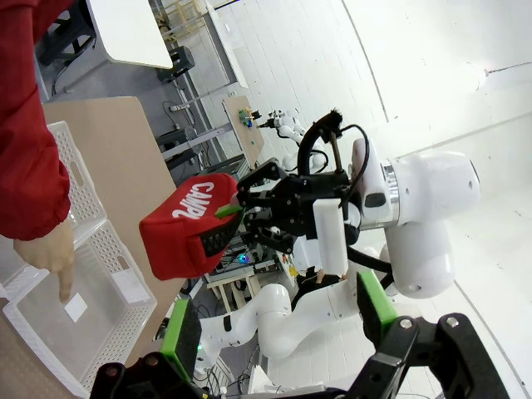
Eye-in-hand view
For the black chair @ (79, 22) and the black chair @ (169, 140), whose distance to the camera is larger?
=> the black chair @ (169, 140)
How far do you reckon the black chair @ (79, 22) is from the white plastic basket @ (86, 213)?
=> 56.5 in
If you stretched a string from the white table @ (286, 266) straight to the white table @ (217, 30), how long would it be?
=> 98.2 in
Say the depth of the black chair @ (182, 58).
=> 117.9 in
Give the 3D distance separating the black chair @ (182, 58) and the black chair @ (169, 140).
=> 48.5 in
